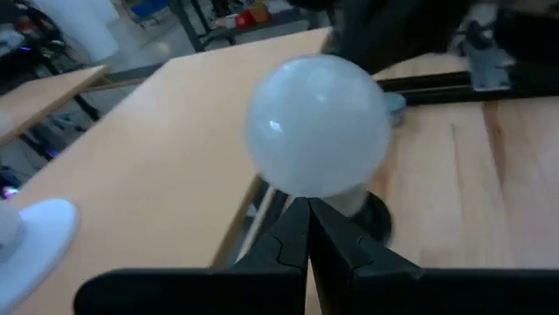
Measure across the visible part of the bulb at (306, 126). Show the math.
Actual size ≈ 5.9 cm
Edge pixels: (245, 126), (390, 126)
Size in pixels = 390 - 245 = 145 px
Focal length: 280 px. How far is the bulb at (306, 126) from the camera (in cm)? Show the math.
Distance = focal length * actual size / size in pixels = 280 * 5.9 / 145 = 11.4 cm
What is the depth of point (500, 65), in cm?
50.0
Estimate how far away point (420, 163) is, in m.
0.43
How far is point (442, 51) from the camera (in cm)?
16.7
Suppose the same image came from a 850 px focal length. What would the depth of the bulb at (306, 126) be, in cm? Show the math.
Distance = focal length * actual size / size in pixels = 850 * 5.9 / 145 = 34.6 cm
